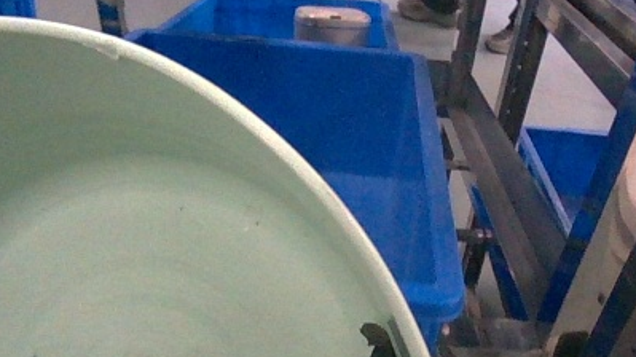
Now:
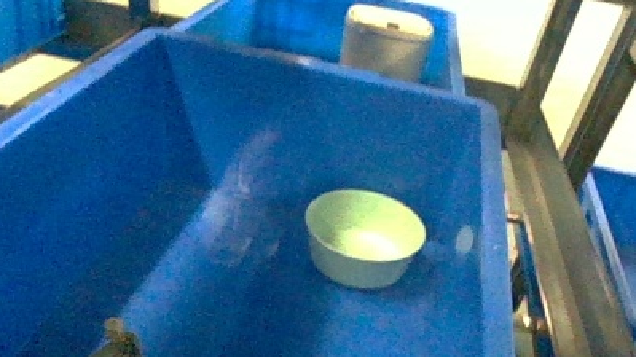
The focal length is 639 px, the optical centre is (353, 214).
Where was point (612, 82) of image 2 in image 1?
[527, 46]
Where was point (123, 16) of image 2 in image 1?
hidden
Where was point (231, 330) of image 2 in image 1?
hidden
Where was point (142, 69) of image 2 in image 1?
hidden
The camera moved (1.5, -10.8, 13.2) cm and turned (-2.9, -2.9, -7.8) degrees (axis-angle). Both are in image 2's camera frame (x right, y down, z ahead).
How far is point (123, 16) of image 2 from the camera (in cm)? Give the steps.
In image 1: hidden, so can't triangulate
Estimated depth ~ 105.3 cm
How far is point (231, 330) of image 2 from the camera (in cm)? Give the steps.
In image 1: hidden, so can't triangulate
Estimated depth ~ 54.6 cm
